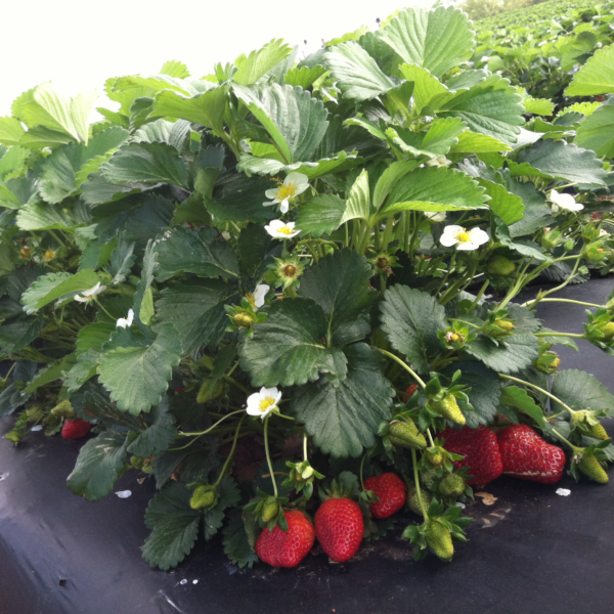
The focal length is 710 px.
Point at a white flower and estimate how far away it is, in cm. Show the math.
Pixel: (464, 237)
Opposite edges: (440, 237), (489, 238)
Size in pixels = sqrt((489 - 440)**2 + (238 - 237)**2) = 49 px
Real size ~ 3.0 cm
Distance from the camera = focal length * real size / size in pixels = 710 * 3.0 / 49 = 43.5 cm
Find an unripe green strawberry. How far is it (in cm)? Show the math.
Pixel: (440, 540)
Opposite edges: (431, 520), (448, 560)
Size in pixels = sqrt((448 - 431)**2 + (560 - 520)**2) = 43 px
Real size ~ 2.5 cm
Distance from the camera = focal length * real size / size in pixels = 710 * 2.5 / 43 = 41.3 cm
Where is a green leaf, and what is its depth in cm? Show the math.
Pixel: (346, 405)
Opposite edges: (317, 445), (381, 358)
Size in pixels = sqrt((381 - 317)**2 + (445 - 358)**2) = 108 px
Real size ~ 6.3 cm
Distance from the camera = focal length * real size / size in pixels = 710 * 6.3 / 108 = 41.4 cm
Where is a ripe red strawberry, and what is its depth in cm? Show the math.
Pixel: (529, 455)
Opposite edges: (496, 434), (562, 476)
Size in pixels = sqrt((562 - 496)**2 + (476 - 434)**2) = 78 px
Real size ~ 5.1 cm
Distance from the camera = focal length * real size / size in pixels = 710 * 5.1 / 78 = 46.4 cm
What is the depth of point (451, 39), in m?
0.46
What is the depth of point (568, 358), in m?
0.60
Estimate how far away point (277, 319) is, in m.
0.42
